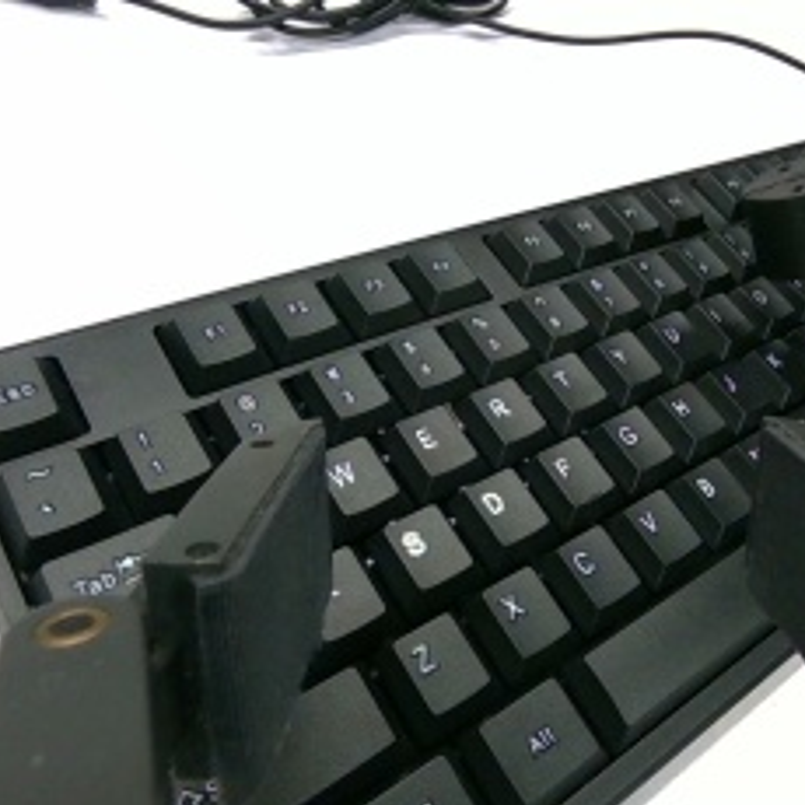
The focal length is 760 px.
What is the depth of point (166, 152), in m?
0.214
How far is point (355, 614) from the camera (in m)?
0.130
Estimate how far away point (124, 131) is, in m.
0.215
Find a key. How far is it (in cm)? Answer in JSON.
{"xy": [530, 750], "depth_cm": 12.6}
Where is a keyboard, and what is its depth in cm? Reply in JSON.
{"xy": [540, 358], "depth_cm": 18.1}
